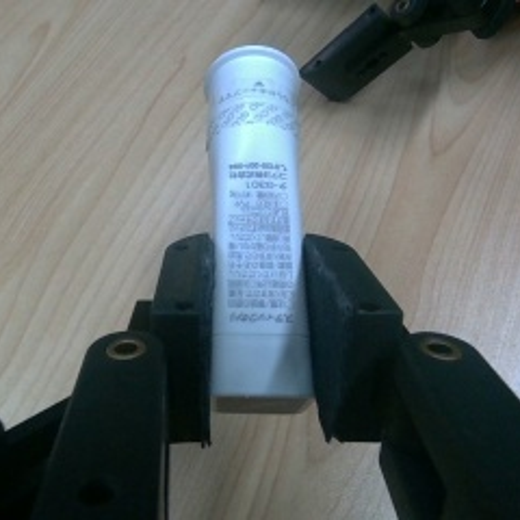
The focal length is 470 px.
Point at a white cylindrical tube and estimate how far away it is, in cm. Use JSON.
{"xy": [261, 358], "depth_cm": 9.0}
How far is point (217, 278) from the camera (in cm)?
9.7
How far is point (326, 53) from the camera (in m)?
0.184
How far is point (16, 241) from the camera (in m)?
0.194
